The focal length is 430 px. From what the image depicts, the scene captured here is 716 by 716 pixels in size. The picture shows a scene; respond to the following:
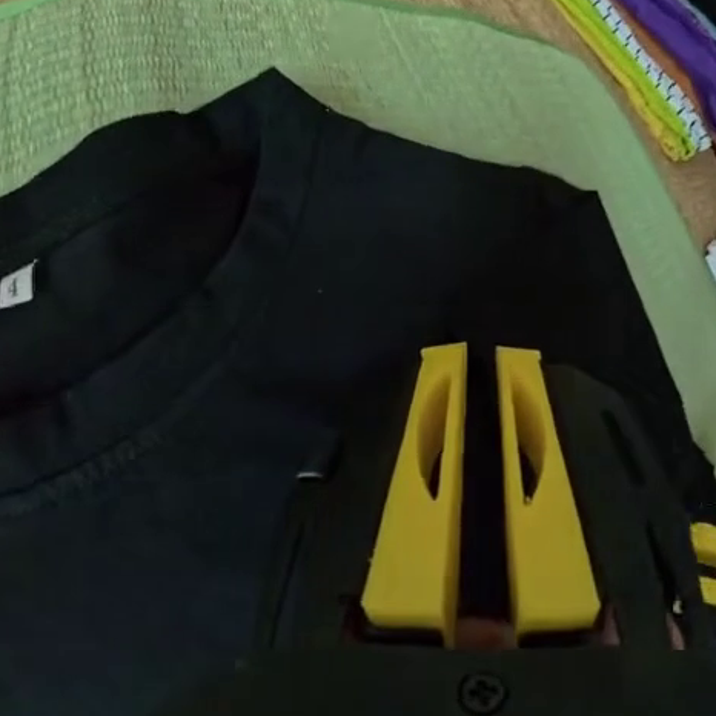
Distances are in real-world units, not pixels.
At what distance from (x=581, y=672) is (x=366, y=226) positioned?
171 millimetres

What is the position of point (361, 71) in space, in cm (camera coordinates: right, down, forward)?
(-0.7, -15.8, 21.5)

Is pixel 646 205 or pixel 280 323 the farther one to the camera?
pixel 646 205

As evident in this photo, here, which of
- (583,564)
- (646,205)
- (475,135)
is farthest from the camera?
(646,205)

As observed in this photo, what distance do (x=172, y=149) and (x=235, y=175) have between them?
2.6 cm

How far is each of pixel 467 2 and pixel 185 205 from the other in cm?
33.4

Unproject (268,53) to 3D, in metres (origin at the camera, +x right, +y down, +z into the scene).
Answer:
(-0.054, -0.150, 0.190)

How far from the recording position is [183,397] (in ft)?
0.446

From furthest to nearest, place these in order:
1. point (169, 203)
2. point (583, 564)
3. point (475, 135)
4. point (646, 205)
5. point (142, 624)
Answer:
1. point (646, 205)
2. point (475, 135)
3. point (169, 203)
4. point (142, 624)
5. point (583, 564)

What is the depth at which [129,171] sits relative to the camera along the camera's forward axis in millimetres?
139

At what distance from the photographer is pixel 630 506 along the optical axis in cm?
6.6

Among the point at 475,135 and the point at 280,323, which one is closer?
the point at 280,323

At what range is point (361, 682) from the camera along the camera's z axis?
4.9 cm

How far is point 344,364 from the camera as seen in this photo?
16.3 cm

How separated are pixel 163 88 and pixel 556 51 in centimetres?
39.9

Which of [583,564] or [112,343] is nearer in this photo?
[583,564]

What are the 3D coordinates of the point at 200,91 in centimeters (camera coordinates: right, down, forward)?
(-7.5, -11.3, 16.9)

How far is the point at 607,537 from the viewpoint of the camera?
0.205 feet

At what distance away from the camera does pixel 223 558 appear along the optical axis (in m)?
0.129

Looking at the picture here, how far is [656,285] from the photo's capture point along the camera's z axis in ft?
0.998

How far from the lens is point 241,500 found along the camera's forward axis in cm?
13.6

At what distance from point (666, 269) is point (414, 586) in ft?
1.281

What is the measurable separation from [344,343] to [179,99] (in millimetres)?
127
